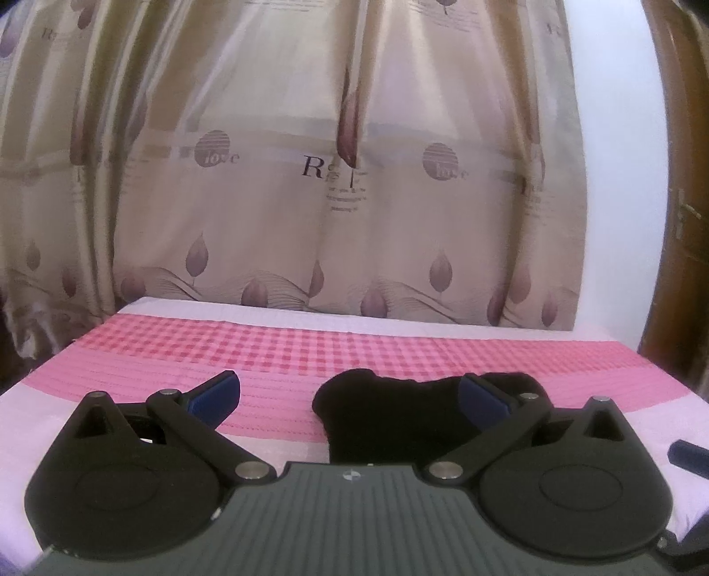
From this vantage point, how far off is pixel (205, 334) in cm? 49.6
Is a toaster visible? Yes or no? No
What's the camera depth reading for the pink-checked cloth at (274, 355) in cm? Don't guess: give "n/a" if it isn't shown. 47.2
